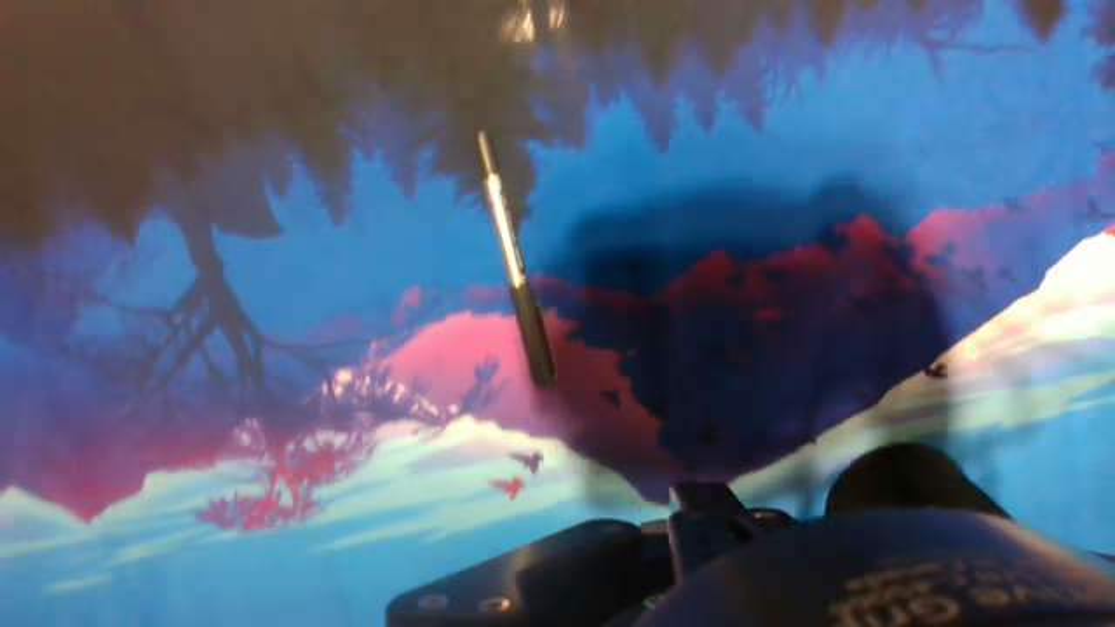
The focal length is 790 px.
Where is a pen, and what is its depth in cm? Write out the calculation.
Position in the image: (518, 262)
Edge pixels: (481, 131), (546, 384)
Size in the image = √((546 − 481)² + (384 − 131)²) = 261 px
Real size ≈ 13.8 cm
Depth = focal length × real size ÷ size in the image = 790 × 13.8 ÷ 261 = 41.8 cm
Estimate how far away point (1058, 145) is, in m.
0.40
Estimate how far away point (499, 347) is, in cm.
42.4
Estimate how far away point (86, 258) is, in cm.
40.6
